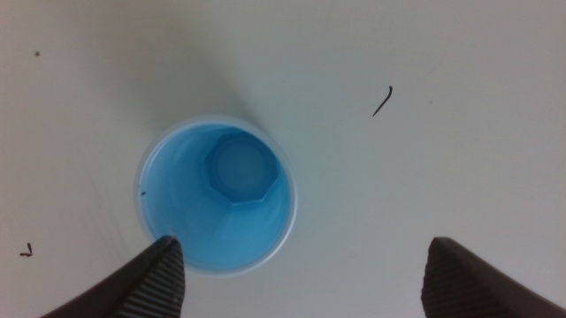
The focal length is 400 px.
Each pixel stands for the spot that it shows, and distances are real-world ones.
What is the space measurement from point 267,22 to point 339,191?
11.0cm

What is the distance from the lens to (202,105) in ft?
0.801

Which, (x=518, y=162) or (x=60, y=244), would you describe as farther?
(x=60, y=244)

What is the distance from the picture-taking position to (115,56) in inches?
9.56

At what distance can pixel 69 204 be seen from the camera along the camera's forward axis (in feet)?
0.840

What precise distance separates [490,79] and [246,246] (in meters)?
0.170

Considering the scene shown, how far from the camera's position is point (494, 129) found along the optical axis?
237 mm

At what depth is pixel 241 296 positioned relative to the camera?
0.258m

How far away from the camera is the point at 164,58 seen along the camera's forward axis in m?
0.242

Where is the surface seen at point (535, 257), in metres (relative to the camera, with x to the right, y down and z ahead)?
(0.158, 0.059, 0.245)

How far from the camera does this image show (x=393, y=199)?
0.807ft

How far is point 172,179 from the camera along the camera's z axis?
20.0 cm

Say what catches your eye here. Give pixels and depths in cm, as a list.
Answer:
- cup (217,196): 24.1 cm

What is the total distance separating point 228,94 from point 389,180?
0.365 feet

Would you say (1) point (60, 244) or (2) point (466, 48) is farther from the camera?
(1) point (60, 244)

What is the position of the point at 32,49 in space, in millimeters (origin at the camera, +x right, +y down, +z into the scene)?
(-149, -68, 245)

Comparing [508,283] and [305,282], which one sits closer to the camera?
[508,283]

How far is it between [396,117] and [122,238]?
0.188m
